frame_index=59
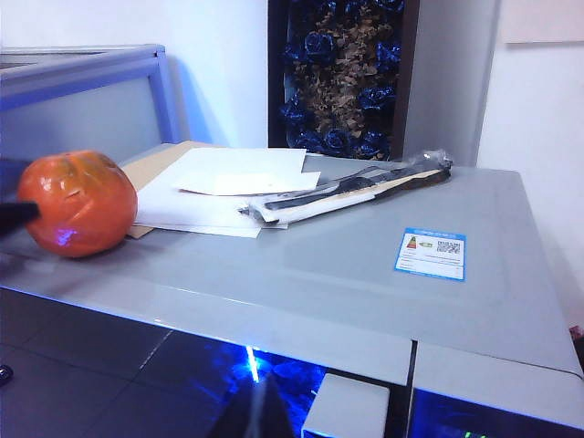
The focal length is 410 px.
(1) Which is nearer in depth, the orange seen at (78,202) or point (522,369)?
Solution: point (522,369)
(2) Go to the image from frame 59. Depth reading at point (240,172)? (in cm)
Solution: 44.5 centimeters
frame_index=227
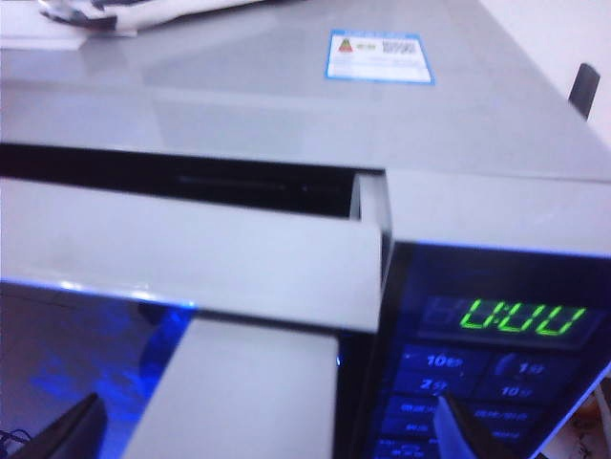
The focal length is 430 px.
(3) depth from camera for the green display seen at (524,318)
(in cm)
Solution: 12.4 centimeters
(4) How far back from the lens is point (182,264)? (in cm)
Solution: 10.2 centimeters
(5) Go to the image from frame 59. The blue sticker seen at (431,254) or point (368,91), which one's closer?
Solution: the blue sticker seen at (431,254)
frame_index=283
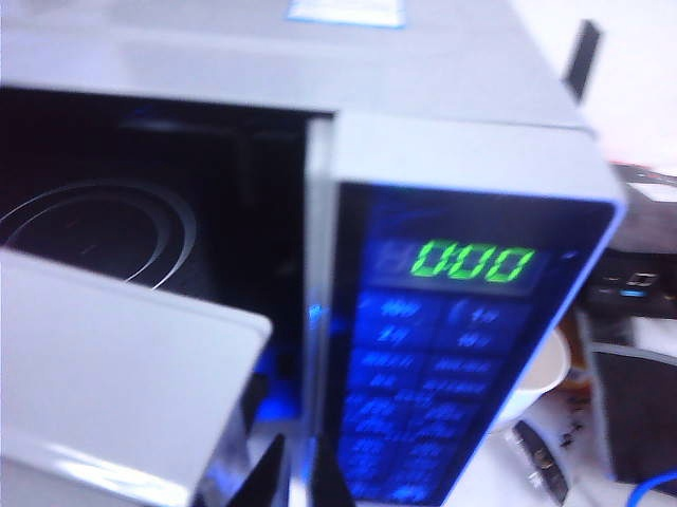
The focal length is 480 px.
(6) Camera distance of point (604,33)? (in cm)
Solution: 49.5 centimeters
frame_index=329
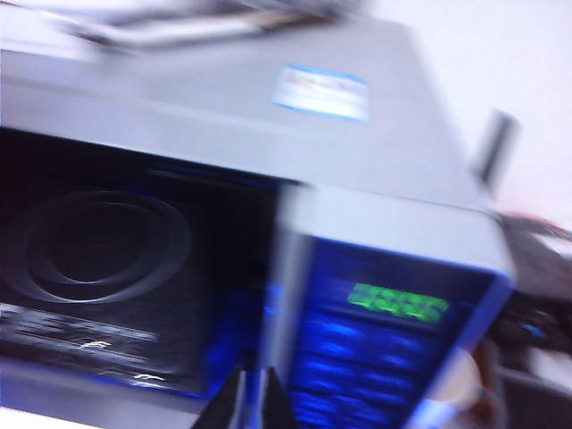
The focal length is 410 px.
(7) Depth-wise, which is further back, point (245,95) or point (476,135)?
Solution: point (476,135)
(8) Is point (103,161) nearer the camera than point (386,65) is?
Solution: yes
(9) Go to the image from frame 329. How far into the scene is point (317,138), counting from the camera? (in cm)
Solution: 19.4 centimeters
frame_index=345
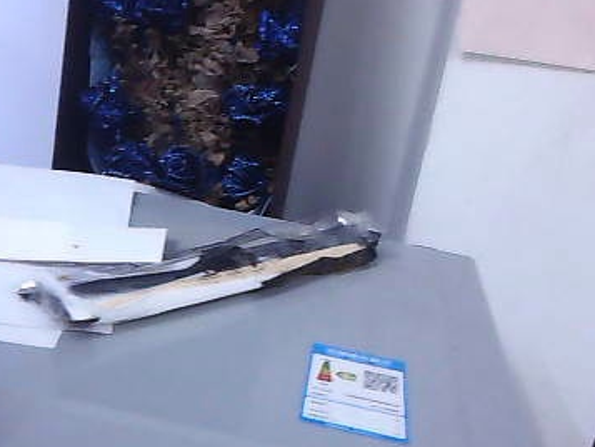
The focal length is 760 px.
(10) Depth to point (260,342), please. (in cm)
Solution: 35.3 centimeters
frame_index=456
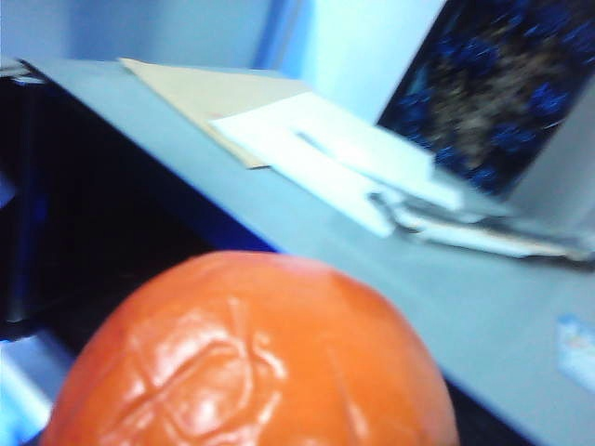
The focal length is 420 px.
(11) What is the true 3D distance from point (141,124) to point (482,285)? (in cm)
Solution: 22.3 centimeters
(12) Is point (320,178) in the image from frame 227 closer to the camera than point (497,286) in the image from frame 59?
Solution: yes
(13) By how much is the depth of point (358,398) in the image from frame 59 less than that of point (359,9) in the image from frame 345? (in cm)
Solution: 56.0 centimeters
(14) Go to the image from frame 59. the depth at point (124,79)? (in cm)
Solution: 73.3 centimeters
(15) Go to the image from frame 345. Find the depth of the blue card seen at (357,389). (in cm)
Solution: 33.2 centimeters
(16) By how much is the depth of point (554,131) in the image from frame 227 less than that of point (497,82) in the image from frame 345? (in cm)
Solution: 43.8 centimeters
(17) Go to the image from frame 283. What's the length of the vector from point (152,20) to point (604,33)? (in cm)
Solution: 48.8 centimeters
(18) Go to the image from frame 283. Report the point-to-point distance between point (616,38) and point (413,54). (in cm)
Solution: 44.7 centimeters
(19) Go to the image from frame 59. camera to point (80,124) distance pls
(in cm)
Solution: 66.9 centimeters
